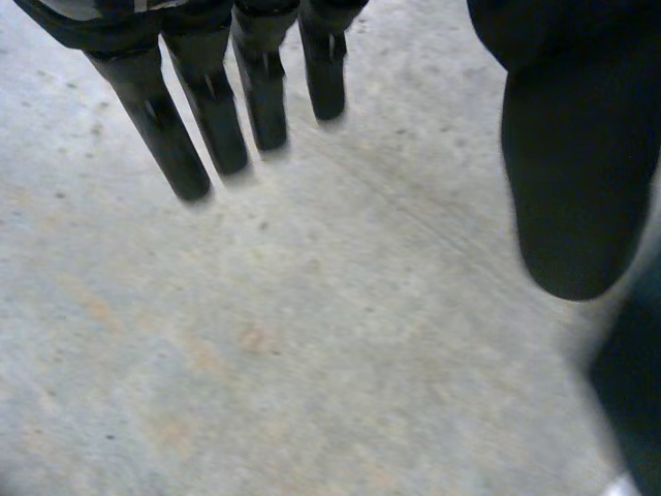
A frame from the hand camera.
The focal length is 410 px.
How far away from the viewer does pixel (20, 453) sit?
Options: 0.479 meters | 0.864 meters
0.479 meters
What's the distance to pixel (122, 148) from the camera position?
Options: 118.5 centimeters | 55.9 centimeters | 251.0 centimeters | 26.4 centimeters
55.9 centimeters
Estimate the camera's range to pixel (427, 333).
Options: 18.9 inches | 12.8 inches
18.9 inches
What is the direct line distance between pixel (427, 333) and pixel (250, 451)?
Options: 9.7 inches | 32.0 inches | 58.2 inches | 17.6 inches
9.7 inches
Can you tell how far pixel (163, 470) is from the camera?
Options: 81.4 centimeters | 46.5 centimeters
46.5 centimeters
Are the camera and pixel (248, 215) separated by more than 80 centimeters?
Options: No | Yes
No
